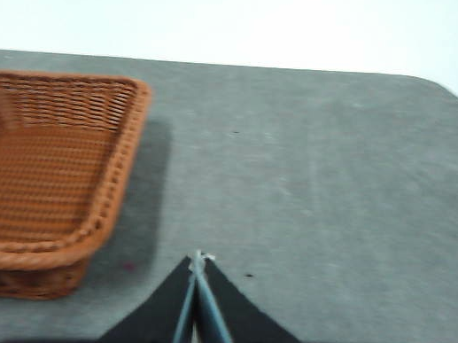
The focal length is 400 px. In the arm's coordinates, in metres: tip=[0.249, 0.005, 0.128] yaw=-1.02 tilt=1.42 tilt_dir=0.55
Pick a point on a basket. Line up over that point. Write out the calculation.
Basket: at (27, 179)
Going straight down, the gripper lands: below the picture
Offset right in the picture ≈ -0.152 m
Offset up in the picture ≈ 0.215 m
Picture right, in the arm's axes = (cos(yaw), sin(yaw)) = (cos(-1.02), sin(-1.02)) = (0.523, -0.852)
Picture up, in the arm's axes = (-sin(yaw), cos(yaw)) = (0.852, 0.523)
Move = offset right × picture right + offset up × picture up = -0.152 × (0.523, -0.852) + 0.215 × (0.852, 0.523) = (0.104, 0.242) m
Target = tip + move = (0.249, 0.005) + (0.104, 0.242) = (0.353, 0.247) m
Distance to move = √(0.104² + 0.242²) = 0.263 m
Lined up before the move (within 0.02 m)? 0.263 ≥ 0.02, so no
